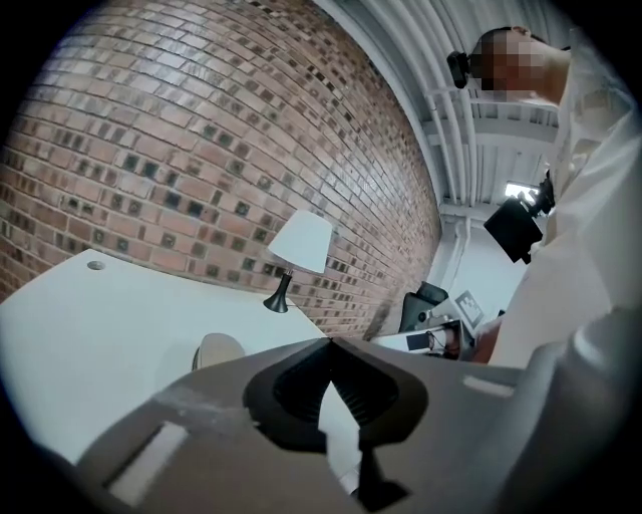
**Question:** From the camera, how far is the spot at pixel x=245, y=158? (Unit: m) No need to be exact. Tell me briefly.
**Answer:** 0.42 m from the camera.

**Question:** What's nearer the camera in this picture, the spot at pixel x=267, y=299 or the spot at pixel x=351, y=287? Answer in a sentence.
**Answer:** The spot at pixel x=267, y=299 sits closer.

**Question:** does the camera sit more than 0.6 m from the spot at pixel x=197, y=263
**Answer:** No

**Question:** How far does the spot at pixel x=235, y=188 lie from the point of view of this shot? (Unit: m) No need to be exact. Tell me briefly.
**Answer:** 0.43 m.

